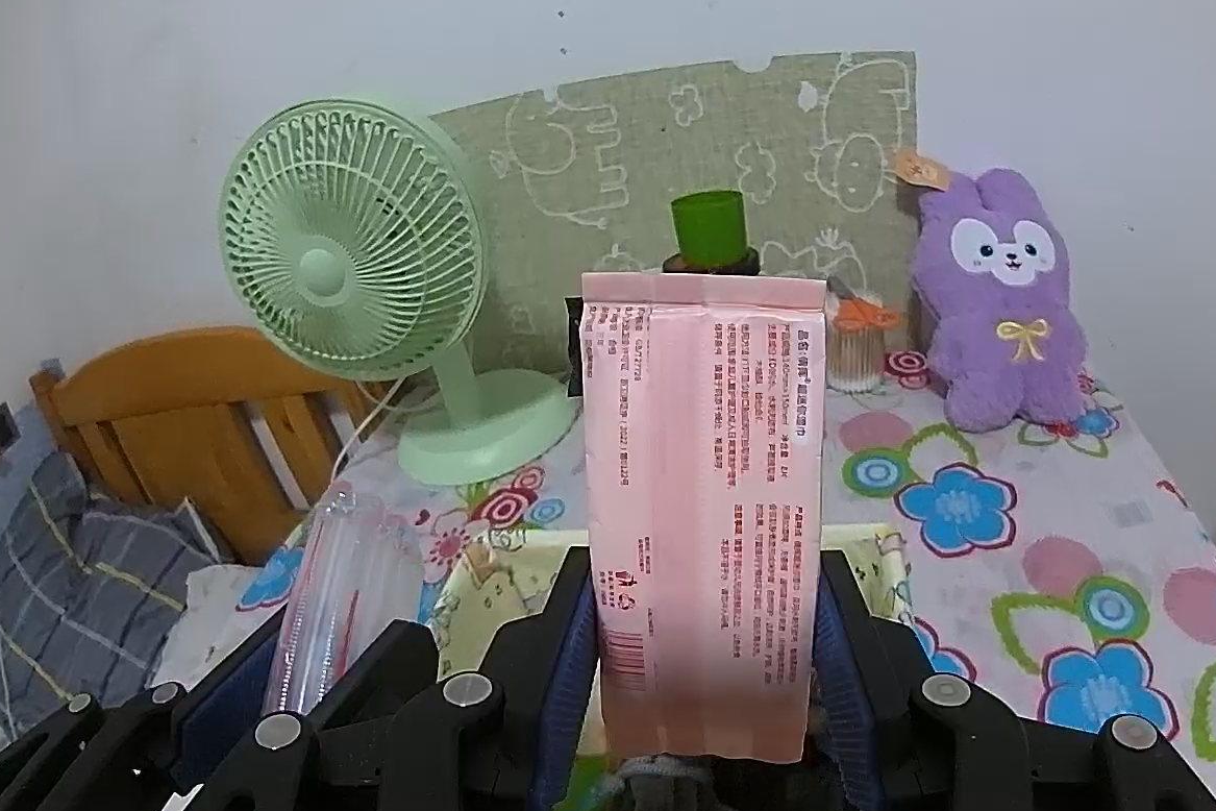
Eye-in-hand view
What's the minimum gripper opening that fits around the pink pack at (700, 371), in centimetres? 3.7
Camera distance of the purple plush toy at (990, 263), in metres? 0.461
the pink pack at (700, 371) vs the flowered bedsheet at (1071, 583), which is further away flowered bedsheet
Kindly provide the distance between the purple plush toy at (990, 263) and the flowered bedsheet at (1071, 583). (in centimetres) 25.4
